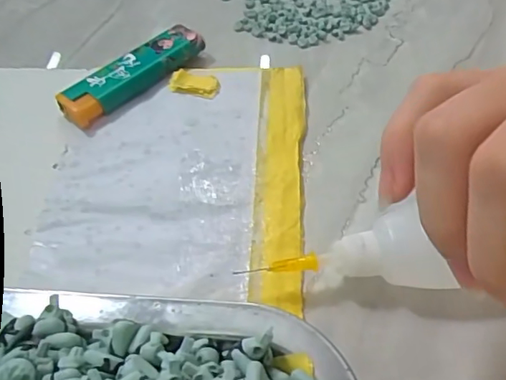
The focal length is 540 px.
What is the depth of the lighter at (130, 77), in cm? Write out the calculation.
Endpoints: (64, 115), (196, 32)
True size: about 7.8 cm
Size in pixels = sqrt((196 - 64)^2 + (115 - 32)^2) = 156 px
Distance = focal length * true size / size in pixels = 540 * 7.8 / 156 = 27.0 cm
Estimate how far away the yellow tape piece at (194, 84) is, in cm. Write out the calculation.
Endpoints: (170, 78), (219, 88)
True size: about 2.5 cm
Size in pixels = sqrt((219 - 170)^2 + (88 - 78)^2) = 50 px
Distance = focal length * true size / size in pixels = 540 * 2.5 / 50 = 27.0 cm
